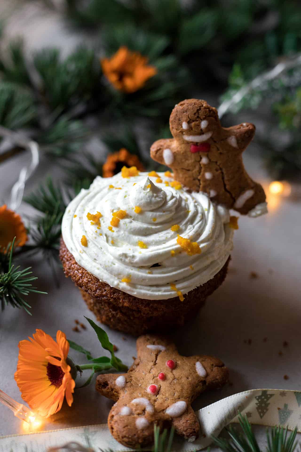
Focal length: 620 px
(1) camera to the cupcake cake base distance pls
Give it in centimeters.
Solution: Roughly 25.8 cm.
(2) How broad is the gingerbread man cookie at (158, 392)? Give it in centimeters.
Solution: Roughly 5.2 cm.
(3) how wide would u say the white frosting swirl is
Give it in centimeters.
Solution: Roughly 7.1 cm.
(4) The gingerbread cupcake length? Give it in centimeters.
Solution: Roughly 10.2 cm.
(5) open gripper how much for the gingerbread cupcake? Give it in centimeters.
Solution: Roughly 7.1 cm.
